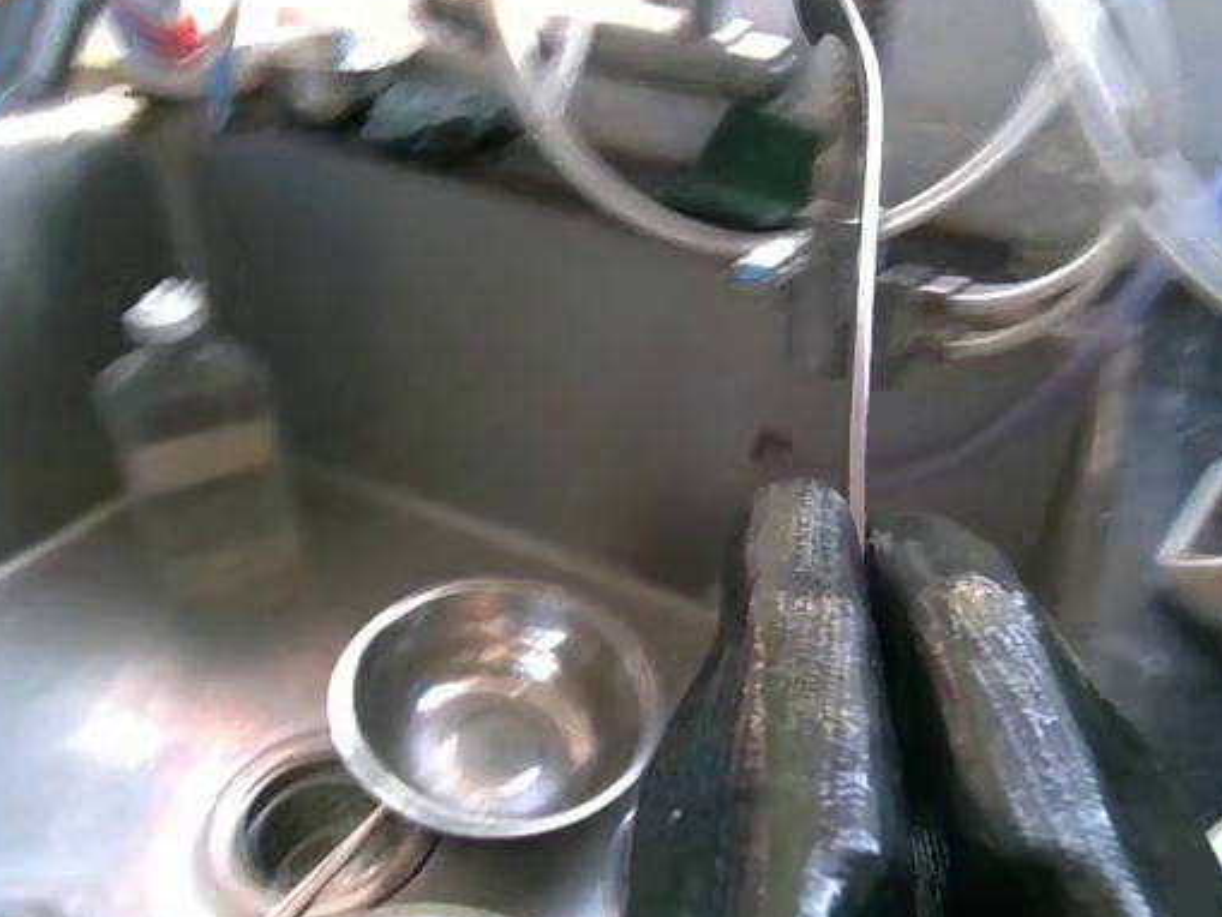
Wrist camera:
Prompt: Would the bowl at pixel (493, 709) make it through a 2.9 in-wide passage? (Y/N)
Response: N

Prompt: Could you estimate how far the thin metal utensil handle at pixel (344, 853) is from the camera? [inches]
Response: 16.5

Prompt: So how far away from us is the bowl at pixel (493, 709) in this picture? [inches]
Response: 18.7

